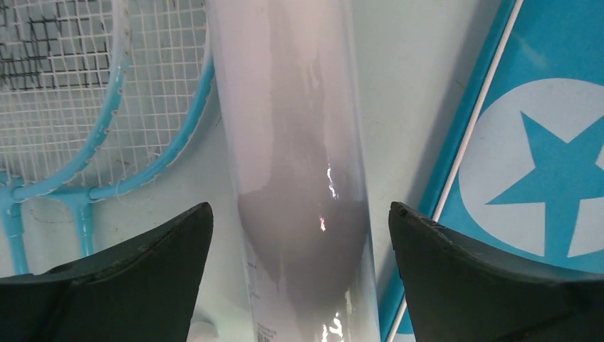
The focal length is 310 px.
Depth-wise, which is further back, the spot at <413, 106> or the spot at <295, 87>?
The spot at <413, 106> lies farther out.
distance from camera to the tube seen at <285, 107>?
12.4 centimeters or so.
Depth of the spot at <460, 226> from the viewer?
16.5 centimeters, roughly.
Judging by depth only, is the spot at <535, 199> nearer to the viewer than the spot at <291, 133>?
Nope.
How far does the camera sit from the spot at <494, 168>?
The camera is 15.9 centimeters from the spot at <494, 168>.
